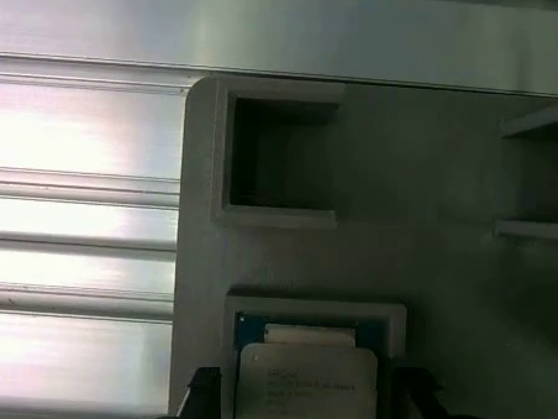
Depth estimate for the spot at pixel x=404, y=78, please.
About 0.167 m.
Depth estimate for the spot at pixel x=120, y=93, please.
About 0.166 m.
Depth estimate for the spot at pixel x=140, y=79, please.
About 0.167 m.
